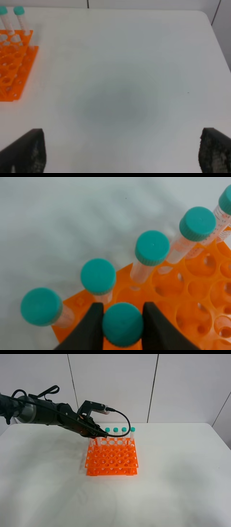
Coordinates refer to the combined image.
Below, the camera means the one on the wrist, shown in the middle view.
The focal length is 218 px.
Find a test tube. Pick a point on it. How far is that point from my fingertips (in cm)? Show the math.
Where the fingertips would meet: at (123, 317), depth ≈ 12.4 cm
Test tube: at (122, 324), depth ≈ 10.8 cm
Forward = object depth - fingertip depth = 10.8 - 12.4 = -1.6 cm
Right of the fingertips ≈ -0.1 cm
Down from the fingertips ≈ -0.1 cm
Total distance = √(forward² + right² + down²) = √((-1.6)² + (-0.1)² + (-0.1)²) = 1.6 cm
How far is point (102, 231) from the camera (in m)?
0.246
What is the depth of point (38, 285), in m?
0.223
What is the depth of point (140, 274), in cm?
16.6
